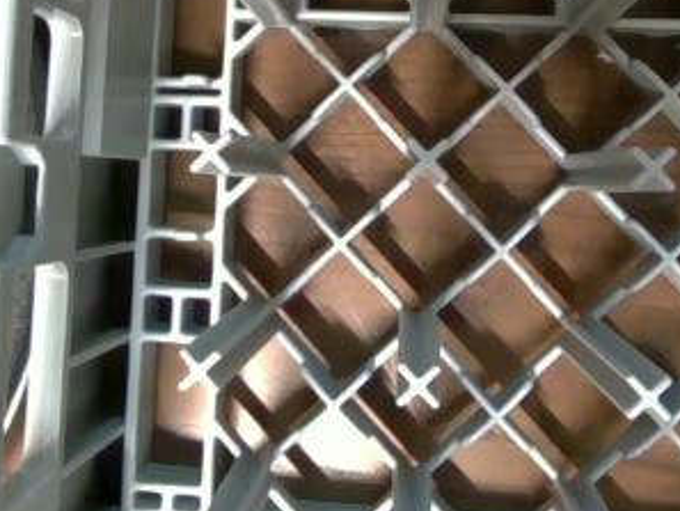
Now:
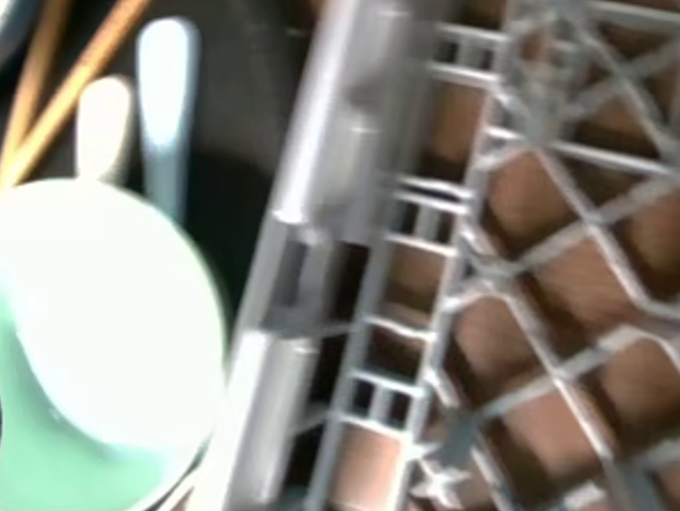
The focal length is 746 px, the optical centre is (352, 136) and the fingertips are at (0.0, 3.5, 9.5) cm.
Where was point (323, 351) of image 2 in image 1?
[105, 274]
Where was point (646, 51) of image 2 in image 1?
out of view
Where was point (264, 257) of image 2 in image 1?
out of view
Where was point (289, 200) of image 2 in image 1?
out of view
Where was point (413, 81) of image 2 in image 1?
out of view
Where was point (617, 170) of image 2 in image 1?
[372, 30]
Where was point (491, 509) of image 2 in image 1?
[306, 387]
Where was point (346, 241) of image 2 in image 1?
[96, 156]
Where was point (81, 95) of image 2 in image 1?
out of view
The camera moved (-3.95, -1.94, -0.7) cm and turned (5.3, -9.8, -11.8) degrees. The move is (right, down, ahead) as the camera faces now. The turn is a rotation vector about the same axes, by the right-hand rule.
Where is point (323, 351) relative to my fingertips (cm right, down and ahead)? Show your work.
Match in image 1: (105, 274)
Lens distortion: small
Without the rotation = (105, 274) rotated by (-5.3, 9.8, 11.8) degrees = (207, 299)
Shift in x = 207 - 323 = -116 px
Pixels from centre = 207 - 352 = -145 px
Depth = (focal length × move right - pixels from centre × move ahead) / shift = (746 × (-3.95) - (-145) × (-0.7)) / (-116) = (-2946.7 - 101.5) / (-116) = -3048.2 / (-116) = 26.3 cm
Right of the camera = (x - centre x) × depth / focal length = (323 - 352) × 26.3 / 746 = -1.0 cm
Down from the camera = (y - centre y) × depth / focal length = (351 - 136) × 26.3 / 746 = 7.6 cm
Offset = (right, down, depth) - fingertips = (-1.0, 7.6, 26.3) - (0.0, 3.5, 9.5) = (-1.0, 4.1, 16.8) cm
If I closed now, would that point be between the fingertips? no
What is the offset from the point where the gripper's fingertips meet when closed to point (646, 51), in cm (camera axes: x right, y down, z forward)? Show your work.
Match in image 1: out of view, so can't triangulate
Estimated depth ≈ 27.6 cm
Right of the camera = (x - centre x) × depth / focal length = (646 - 352) × 27.6 / 746 = 10.9 cm
Down from the camera = (y - centre y) × depth / focal length = (51 - 136) × 27.6 / 746 = -3.1 cm
Offset = (right, down, depth) - fingertips = (10.9, -3.1, 27.6) - (0.0, 3.5, 9.5) = (10.9, -6.6, 18.1) cm
If I closed now, would that point be between the fingertips? no
